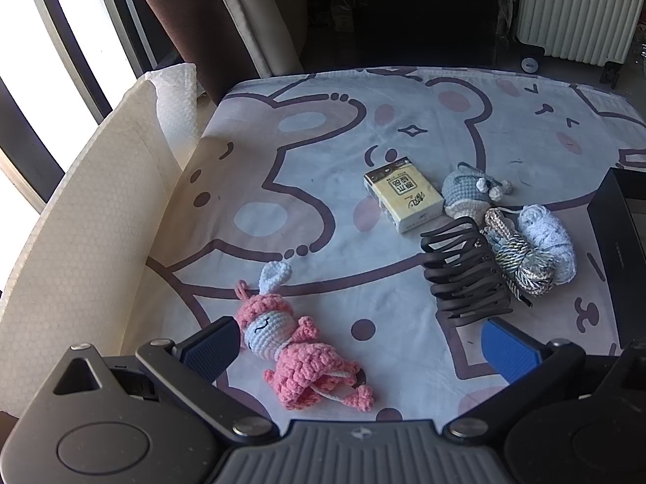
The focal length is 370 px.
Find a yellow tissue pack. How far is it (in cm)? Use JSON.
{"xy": [404, 194], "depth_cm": 36.5}
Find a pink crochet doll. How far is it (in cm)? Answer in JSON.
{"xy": [298, 348], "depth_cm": 27.3}
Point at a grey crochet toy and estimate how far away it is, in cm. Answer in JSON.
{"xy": [470, 191], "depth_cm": 34.1}
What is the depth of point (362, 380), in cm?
29.1
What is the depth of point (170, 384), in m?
0.070
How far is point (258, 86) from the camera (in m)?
0.549
